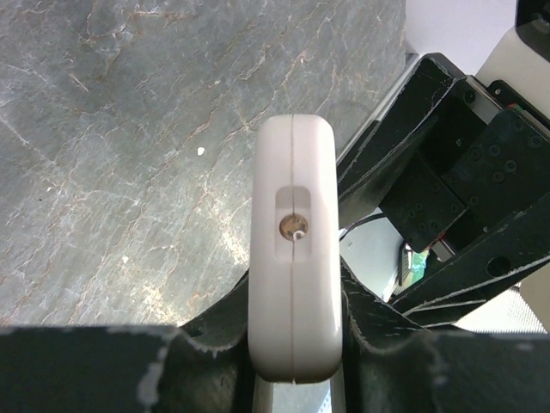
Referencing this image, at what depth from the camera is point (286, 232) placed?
69mm

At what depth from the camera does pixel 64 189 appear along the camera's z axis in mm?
222

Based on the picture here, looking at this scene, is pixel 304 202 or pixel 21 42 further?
pixel 21 42

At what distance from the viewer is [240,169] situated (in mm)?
345

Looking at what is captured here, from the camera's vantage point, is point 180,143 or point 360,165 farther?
point 180,143

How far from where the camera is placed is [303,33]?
1.215ft

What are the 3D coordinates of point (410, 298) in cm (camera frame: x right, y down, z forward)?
(6.0, 4.0, 15.9)

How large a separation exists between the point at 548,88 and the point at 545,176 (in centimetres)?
3.9

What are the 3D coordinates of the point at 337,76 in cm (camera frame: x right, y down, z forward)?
(7.7, -16.0, 44.9)

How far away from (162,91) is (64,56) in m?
0.064

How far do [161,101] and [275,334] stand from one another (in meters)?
0.226

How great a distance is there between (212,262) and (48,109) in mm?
187

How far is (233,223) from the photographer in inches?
14.09

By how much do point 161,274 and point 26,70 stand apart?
0.539 feet

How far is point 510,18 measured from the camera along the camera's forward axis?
1.809 ft

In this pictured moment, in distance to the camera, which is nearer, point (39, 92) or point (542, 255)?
point (542, 255)

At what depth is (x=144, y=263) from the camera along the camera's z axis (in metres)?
0.284

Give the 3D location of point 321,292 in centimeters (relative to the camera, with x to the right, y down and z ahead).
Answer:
(0.9, 1.6, 6.7)

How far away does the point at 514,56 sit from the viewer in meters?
0.153

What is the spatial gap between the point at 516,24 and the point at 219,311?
0.549 feet

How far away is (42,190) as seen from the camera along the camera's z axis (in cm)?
21.3

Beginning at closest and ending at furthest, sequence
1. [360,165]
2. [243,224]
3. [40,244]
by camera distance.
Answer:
[360,165] < [40,244] < [243,224]

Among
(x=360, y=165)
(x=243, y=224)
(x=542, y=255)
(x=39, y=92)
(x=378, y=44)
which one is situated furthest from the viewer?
(x=378, y=44)
